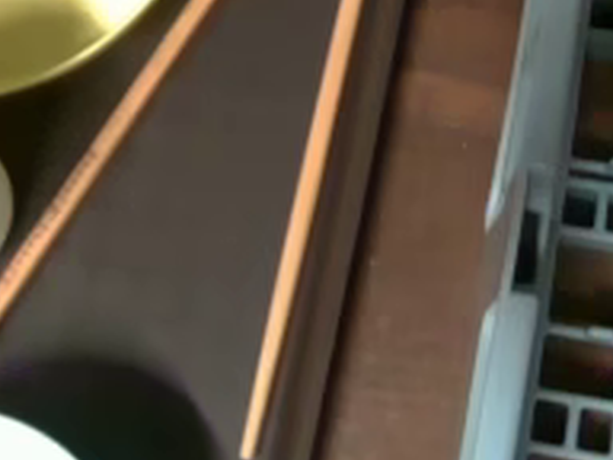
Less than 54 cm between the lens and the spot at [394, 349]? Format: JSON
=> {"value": true}
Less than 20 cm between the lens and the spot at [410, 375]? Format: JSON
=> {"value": false}
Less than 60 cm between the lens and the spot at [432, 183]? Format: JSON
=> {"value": true}
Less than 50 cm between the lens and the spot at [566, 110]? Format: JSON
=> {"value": true}
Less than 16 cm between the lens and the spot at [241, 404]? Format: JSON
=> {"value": false}
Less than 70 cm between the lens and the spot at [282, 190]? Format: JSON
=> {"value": true}
